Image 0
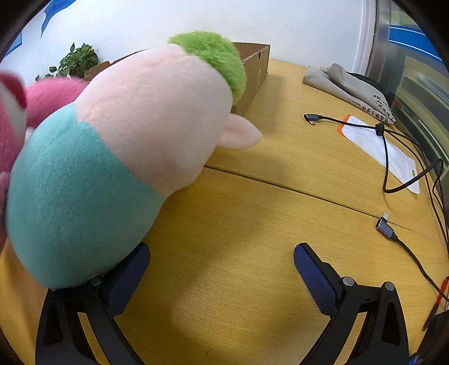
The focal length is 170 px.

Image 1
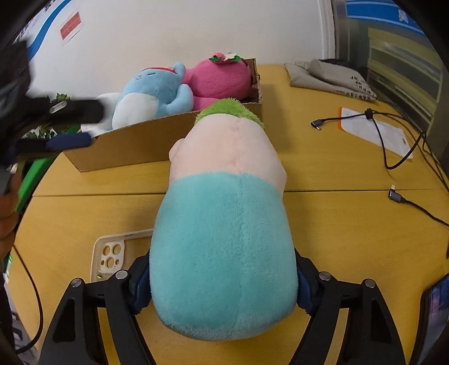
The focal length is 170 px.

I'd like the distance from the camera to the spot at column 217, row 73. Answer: Approx. 10.7 inches.
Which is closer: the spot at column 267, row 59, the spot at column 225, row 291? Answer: The spot at column 225, row 291.
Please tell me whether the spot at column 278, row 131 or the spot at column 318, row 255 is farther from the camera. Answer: The spot at column 278, row 131.
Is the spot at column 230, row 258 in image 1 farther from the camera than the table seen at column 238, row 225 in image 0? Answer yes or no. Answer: No.
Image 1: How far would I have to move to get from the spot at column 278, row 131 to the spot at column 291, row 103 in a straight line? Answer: Approx. 5.2 inches.
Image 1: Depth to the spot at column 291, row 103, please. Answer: Approx. 13.3 inches.
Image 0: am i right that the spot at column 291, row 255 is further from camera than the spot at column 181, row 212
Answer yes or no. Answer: No.
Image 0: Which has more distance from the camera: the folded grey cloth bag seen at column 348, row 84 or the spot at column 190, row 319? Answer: The folded grey cloth bag seen at column 348, row 84.
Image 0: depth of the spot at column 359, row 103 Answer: Approx. 11.7 inches.
